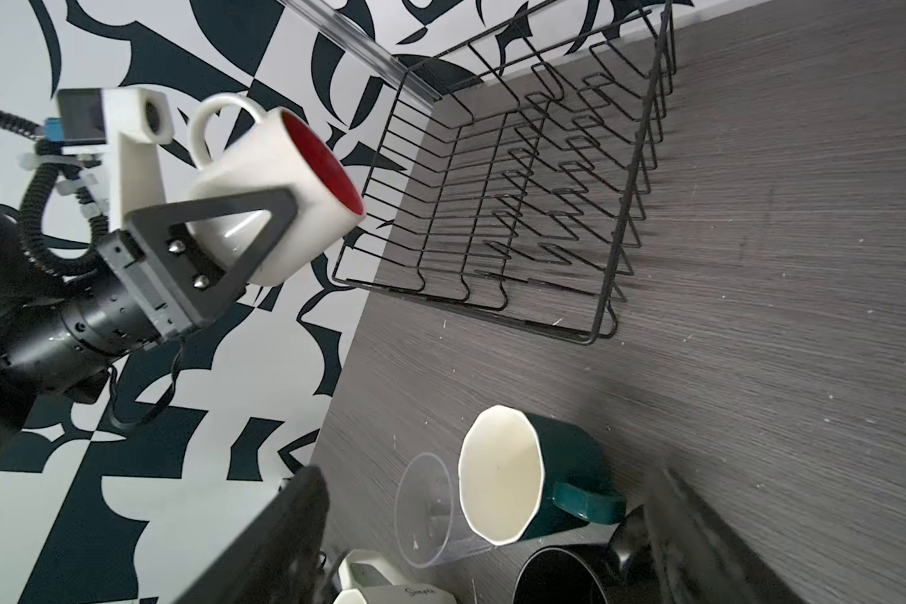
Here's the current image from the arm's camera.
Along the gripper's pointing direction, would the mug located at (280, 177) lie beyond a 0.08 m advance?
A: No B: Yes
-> B
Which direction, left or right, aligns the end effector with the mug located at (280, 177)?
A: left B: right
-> A
